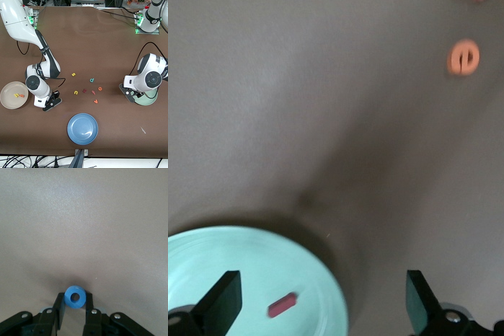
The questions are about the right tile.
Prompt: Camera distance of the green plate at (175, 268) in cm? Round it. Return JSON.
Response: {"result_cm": 23}

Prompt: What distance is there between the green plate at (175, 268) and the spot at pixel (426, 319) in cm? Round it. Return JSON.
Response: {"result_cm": 20}

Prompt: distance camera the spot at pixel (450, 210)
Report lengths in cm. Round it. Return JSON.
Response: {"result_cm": 26}

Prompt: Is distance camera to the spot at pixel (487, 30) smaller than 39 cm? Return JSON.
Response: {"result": true}

